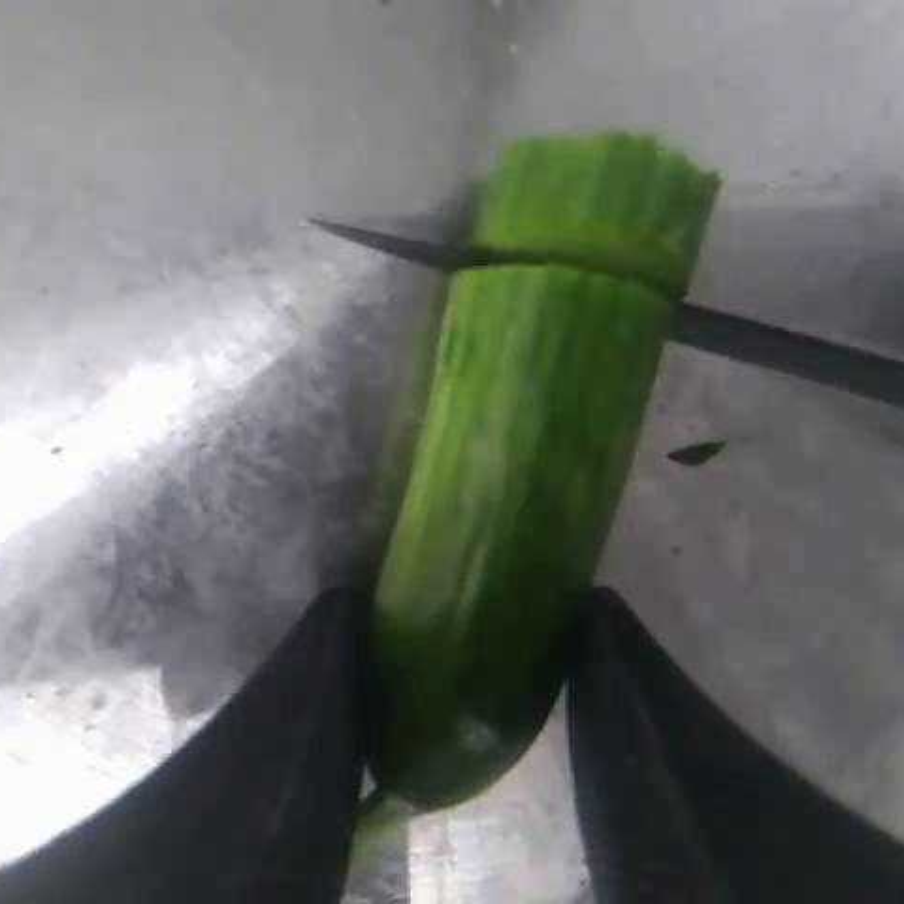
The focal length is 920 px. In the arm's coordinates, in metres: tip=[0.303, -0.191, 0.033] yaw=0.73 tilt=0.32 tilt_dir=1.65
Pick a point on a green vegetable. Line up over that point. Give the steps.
Green vegetable: pixel (515, 511)
Where the gripper would land: (466, 657)
Error right in the image ≈ 0.001 m
Error up in the image ≈ 0.023 m
Image right, in the arm's axes = (cos(yaw), sin(yaw)) = (cos(0.73), sin(0.73)) = (0.745, 0.667)
Image up, in the arm's axes = (-sin(yaw), cos(yaw)) = (-0.667, 0.745)
Move = error right × image right + error up × image up = 0.001 × (0.745, 0.667) + 0.023 × (-0.667, 0.745) = (-0.015, 0.018) m
Target = tip + move = (0.303, -0.191) + (-0.015, 0.018) = (0.288, -0.173) m
Length of the move = √((-0.015)² + 0.018²) = 0.023 m
Lined up to begin with (within 0.02 m)? 0.023 ≥ 0.02, so no
